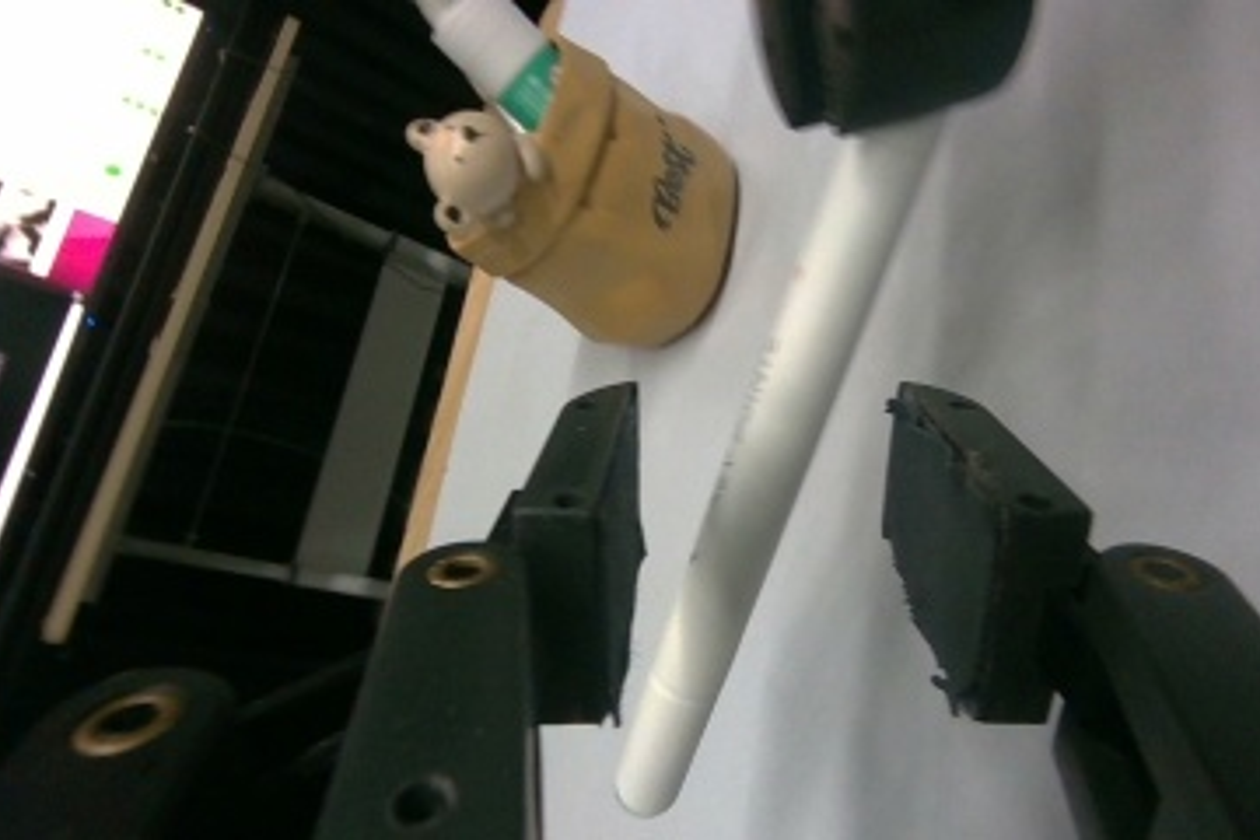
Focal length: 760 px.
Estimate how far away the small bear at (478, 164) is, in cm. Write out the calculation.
Real size ≈ 3.1 cm
Endpoints: (460, 112), (499, 224)
Size in the image = √((499 − 460)² + (224 − 112)²) = 119 px
Distance from the camera = focal length × real size / size in the image = 760 × 3.1 / 119 = 19.8 cm
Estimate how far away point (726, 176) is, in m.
0.266
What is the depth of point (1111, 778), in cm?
6.5
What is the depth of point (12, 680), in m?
0.834
